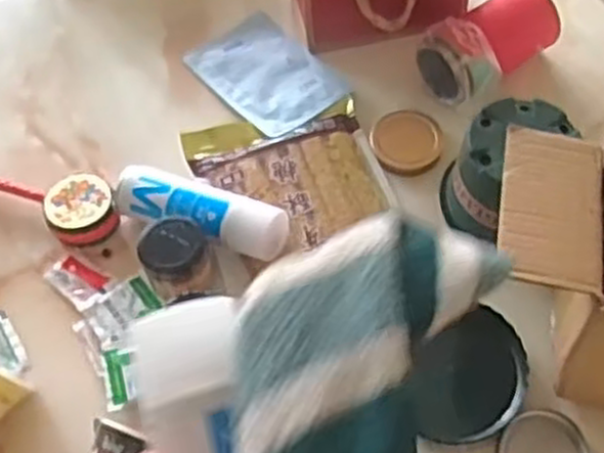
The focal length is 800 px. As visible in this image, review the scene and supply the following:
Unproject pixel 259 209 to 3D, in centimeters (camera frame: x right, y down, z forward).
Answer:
(-3.8, -1.7, 74.5)

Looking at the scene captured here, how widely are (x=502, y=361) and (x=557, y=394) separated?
0.182 ft

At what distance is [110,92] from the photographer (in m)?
0.90

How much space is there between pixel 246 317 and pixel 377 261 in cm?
6.2

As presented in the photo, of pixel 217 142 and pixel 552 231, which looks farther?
pixel 217 142

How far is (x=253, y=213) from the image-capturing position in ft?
2.45

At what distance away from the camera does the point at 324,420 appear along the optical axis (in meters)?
0.33

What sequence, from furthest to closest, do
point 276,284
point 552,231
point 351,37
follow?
point 351,37 > point 552,231 > point 276,284

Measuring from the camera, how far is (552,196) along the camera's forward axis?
587mm

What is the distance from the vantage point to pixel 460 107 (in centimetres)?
87.5

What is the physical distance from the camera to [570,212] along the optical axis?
579mm

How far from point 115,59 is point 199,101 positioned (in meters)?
0.11

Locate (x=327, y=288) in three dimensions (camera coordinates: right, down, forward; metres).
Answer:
(0.012, 0.027, 0.357)

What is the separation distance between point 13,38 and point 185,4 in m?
0.20

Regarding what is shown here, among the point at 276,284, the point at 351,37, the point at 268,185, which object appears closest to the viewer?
the point at 276,284

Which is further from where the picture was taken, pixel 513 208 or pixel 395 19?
pixel 395 19

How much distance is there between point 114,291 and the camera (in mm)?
781

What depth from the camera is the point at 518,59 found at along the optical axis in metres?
0.85

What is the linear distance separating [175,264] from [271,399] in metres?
0.41

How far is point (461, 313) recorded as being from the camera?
0.38 m

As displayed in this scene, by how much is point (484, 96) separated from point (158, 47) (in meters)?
0.38

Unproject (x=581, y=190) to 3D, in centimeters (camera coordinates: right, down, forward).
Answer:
(21.4, -2.7, 59.0)

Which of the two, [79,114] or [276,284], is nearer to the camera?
[276,284]
